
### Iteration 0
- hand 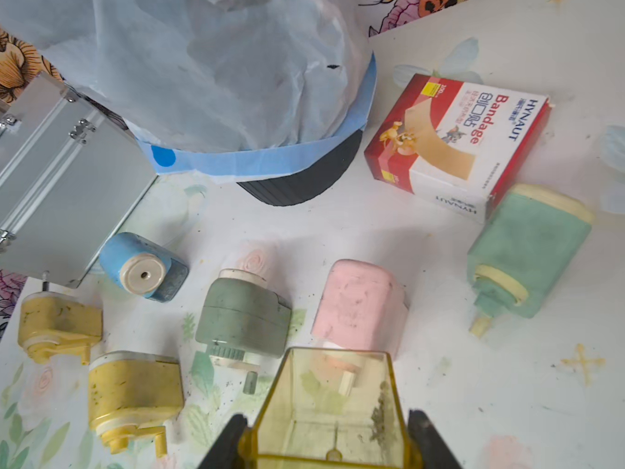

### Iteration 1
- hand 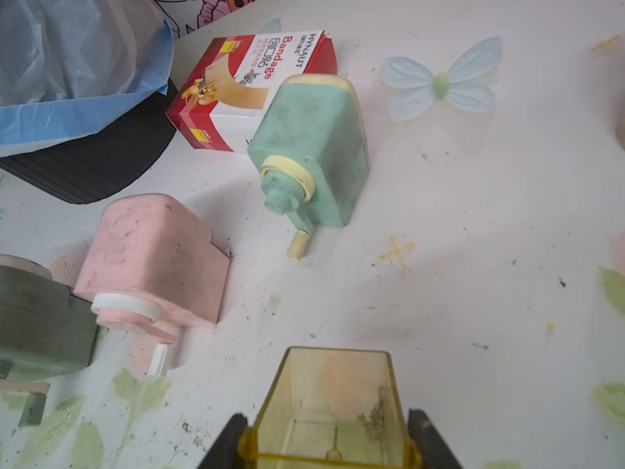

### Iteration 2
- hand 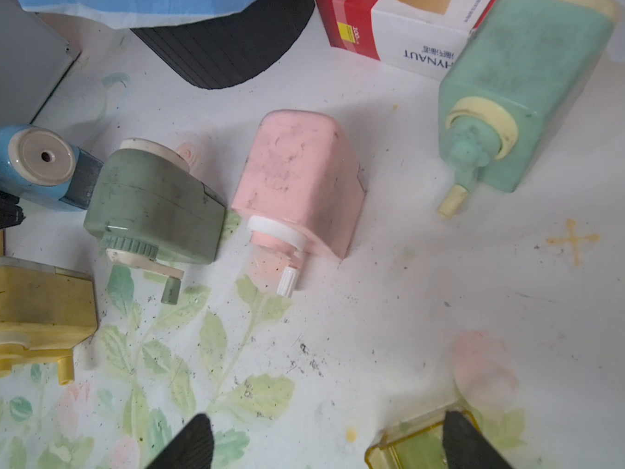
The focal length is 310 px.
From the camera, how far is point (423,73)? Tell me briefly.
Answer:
About 243 millimetres from the camera.
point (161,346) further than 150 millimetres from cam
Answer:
yes
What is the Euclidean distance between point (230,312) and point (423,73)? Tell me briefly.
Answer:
roughly 231 millimetres
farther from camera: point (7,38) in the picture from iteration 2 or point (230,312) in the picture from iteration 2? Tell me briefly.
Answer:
Point (7,38) in the picture from iteration 2 is the farther one.
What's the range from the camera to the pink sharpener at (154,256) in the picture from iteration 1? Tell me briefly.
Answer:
About 179 millimetres.
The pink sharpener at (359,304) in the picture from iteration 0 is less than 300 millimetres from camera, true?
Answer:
yes
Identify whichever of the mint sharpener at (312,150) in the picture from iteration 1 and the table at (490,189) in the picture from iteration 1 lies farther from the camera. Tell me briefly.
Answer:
The table.
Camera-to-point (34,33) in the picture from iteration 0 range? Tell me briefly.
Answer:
I'd estimate 203 millimetres.
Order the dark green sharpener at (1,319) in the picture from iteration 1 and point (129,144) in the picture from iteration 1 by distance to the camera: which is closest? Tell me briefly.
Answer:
Should be the dark green sharpener at (1,319) in the picture from iteration 1.
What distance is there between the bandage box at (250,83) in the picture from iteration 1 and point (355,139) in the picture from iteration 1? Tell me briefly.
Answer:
128 millimetres
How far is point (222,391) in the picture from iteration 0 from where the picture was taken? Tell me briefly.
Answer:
I'd estimate 338 millimetres.
